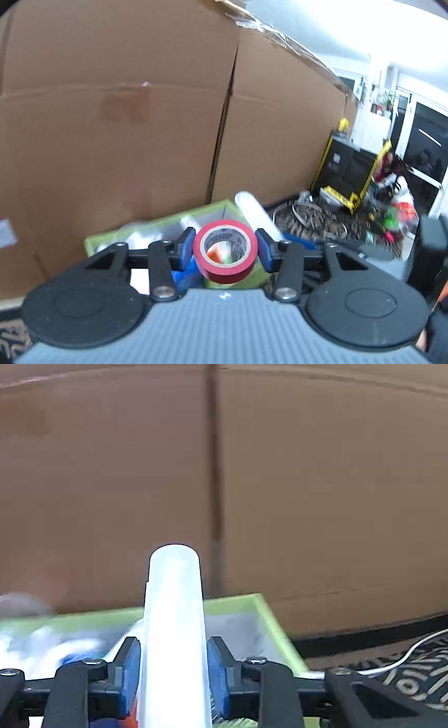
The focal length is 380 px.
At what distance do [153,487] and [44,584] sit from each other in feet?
0.442

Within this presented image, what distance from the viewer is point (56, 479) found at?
303mm

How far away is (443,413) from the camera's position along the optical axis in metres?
0.386

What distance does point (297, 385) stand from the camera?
335 mm

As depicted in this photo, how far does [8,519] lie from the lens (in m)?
0.299

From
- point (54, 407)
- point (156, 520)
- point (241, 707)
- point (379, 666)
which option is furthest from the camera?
point (379, 666)

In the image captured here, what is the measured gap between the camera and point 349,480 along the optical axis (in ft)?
1.234

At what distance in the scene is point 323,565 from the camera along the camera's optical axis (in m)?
0.398

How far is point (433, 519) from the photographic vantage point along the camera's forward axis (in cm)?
42.2

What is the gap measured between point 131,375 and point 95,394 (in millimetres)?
35

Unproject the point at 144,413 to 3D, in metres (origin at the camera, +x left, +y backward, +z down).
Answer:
(0.065, -0.308, -0.113)

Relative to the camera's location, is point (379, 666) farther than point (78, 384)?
Yes

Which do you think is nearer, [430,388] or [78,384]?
[78,384]

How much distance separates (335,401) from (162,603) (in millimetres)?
300

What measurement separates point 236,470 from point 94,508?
131mm

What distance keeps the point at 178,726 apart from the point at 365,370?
37.8cm

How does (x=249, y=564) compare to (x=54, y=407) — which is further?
(x=249, y=564)

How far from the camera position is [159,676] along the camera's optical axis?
106 millimetres

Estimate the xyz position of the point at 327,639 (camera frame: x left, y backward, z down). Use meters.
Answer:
(-0.121, -0.423, 0.106)

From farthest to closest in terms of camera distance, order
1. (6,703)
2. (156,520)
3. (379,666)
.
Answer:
(379,666) → (156,520) → (6,703)

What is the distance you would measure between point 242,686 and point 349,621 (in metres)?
0.372

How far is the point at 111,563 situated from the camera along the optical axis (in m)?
0.339

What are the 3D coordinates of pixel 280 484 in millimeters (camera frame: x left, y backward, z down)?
(-54, -359, -58)
